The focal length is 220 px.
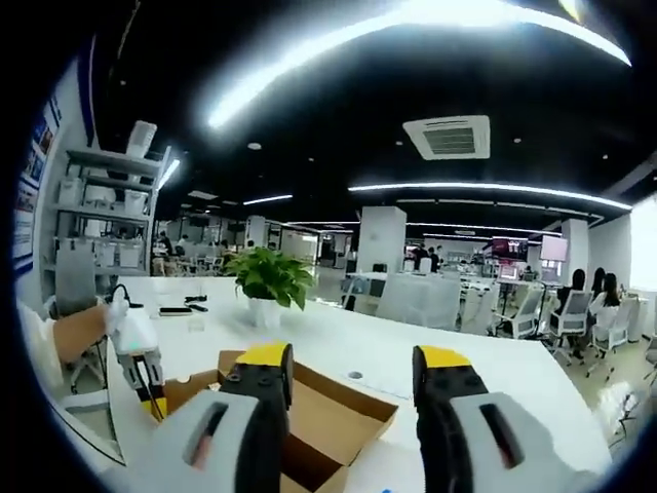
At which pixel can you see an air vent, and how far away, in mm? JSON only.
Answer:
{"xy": [448, 135], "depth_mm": 2012}

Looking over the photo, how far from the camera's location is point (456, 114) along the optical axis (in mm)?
1757

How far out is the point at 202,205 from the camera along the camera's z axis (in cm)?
481.9

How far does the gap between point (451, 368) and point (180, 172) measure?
5.323 meters

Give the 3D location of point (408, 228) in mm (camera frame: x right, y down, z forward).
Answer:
(1614, -564, 5416)

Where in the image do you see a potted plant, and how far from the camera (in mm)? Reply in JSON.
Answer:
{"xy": [267, 283], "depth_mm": 752}

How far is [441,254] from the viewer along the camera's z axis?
4946 millimetres

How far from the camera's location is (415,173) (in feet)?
11.168

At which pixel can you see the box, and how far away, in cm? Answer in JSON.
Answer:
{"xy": [329, 415], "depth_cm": 27.8}

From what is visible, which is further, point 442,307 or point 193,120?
point 193,120

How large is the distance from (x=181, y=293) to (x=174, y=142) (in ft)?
10.230

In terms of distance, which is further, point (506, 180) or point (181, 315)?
point (506, 180)

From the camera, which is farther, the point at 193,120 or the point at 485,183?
the point at 485,183

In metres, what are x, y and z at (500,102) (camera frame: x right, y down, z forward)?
(1.523, -1.459, 1.325)

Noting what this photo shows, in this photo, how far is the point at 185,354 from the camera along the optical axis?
1.424ft

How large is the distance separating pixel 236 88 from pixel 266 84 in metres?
0.360

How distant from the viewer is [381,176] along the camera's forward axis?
375.2cm

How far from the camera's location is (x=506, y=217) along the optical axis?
4493 mm

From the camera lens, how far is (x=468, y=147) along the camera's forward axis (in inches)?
83.70

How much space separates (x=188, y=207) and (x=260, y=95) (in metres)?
4.445
